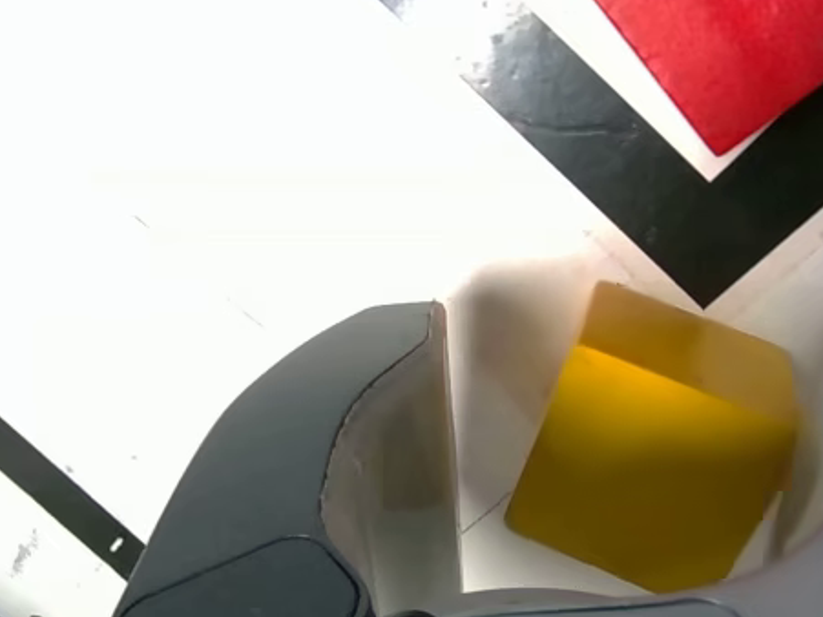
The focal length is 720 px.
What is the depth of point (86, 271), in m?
0.191
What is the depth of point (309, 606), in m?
0.068
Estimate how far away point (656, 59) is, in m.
0.097
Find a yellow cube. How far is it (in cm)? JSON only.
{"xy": [656, 466], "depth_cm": 12.0}
